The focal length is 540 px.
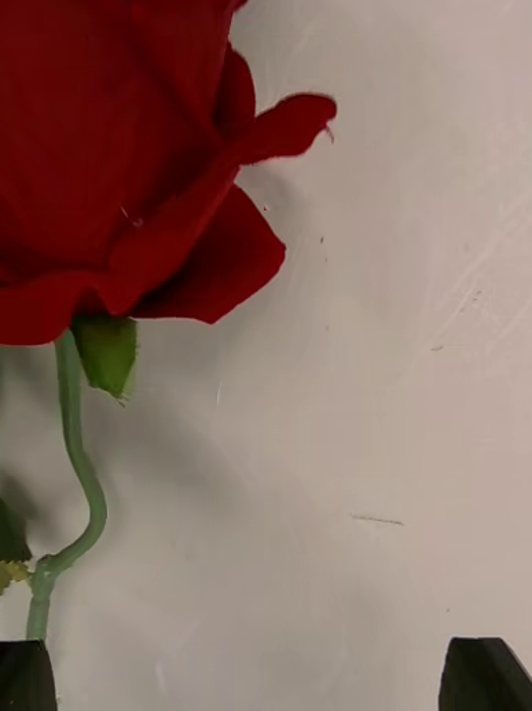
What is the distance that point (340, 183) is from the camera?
0.138 metres

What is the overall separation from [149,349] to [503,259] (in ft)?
0.315

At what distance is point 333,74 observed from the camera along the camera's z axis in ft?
0.435

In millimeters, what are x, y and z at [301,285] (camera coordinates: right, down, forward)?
(9, -18, 144)

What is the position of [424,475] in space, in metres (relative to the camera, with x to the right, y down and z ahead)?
(0.046, 0.035, 0.158)

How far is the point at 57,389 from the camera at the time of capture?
0.482 ft

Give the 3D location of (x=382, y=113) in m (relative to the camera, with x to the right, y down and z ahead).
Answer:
(0.028, -0.058, 0.135)

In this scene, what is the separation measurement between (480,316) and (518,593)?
90 mm

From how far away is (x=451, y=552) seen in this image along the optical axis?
0.538 feet

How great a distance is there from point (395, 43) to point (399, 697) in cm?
19.4

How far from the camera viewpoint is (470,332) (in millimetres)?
149

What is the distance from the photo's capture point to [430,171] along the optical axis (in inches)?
5.46

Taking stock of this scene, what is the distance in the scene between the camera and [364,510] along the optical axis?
0.523ft

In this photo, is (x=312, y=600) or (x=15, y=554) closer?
(x=15, y=554)

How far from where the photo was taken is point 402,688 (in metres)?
0.175

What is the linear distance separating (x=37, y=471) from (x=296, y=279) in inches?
3.61

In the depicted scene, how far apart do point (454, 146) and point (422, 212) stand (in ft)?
0.055

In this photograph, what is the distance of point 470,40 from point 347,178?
0.134ft

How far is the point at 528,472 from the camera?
15.9 cm
